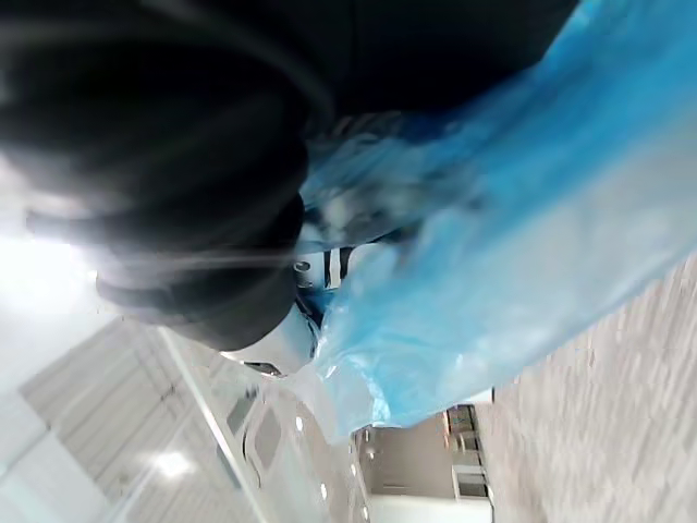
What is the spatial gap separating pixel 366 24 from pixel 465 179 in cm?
4.1

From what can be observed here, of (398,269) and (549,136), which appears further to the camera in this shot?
(398,269)

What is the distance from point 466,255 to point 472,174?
0.064 feet

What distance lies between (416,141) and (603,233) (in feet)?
0.164

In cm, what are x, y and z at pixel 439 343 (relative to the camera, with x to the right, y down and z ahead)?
(3.0, 2.0, 9.8)

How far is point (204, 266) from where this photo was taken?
6.5 centimetres

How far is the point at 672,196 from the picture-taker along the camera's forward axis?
0.065 metres

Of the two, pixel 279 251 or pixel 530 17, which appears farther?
pixel 279 251

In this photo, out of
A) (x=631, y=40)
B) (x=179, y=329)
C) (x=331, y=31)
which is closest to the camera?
(x=331, y=31)

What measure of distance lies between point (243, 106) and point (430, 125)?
3.1cm

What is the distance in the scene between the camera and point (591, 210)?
2.81 inches

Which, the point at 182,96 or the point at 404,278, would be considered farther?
the point at 404,278

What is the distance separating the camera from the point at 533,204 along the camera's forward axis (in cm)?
7.1

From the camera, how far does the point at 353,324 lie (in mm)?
105

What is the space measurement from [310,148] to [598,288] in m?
0.074

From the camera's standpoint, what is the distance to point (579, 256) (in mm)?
77

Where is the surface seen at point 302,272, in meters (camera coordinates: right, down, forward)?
(-0.012, -0.001, 0.103)

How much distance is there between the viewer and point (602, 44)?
0.057 m

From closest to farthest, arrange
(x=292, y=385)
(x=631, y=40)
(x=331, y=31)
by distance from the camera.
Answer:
(x=331, y=31), (x=631, y=40), (x=292, y=385)

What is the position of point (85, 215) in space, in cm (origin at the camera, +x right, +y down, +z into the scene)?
(-3.9, -0.9, 5.0)

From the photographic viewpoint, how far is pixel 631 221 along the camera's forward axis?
0.071 m

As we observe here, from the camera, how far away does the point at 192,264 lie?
0.063m
